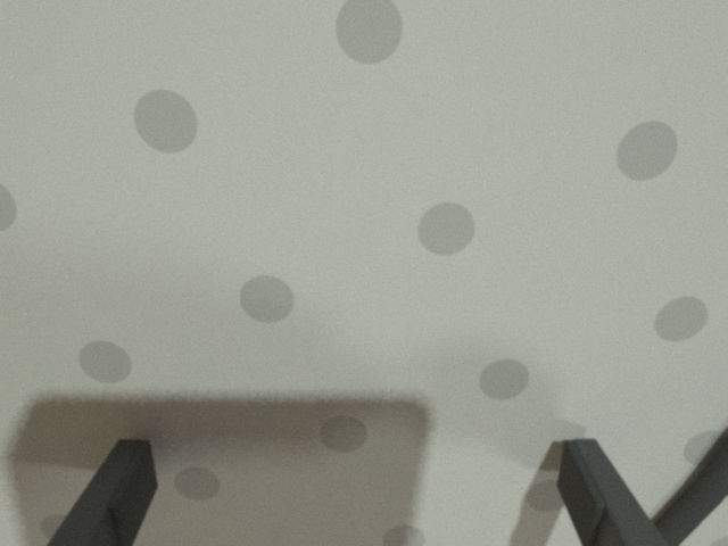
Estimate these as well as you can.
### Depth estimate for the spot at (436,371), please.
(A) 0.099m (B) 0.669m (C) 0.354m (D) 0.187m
A

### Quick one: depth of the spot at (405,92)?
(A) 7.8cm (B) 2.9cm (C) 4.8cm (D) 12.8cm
A

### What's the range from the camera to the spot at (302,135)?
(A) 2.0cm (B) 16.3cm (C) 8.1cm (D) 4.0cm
C

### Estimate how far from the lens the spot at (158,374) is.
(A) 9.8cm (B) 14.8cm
A

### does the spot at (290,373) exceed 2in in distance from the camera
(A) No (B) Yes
B

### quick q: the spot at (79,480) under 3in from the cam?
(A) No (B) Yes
A

